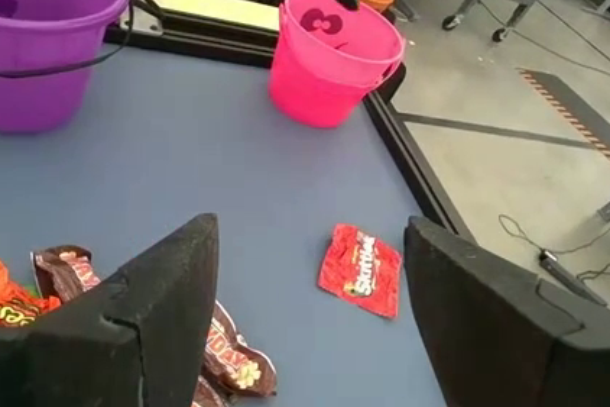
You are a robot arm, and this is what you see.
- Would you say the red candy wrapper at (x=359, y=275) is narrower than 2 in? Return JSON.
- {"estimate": false}
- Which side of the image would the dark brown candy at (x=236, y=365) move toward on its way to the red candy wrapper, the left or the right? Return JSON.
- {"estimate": "right"}
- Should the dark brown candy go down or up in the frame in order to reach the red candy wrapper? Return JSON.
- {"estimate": "up"}
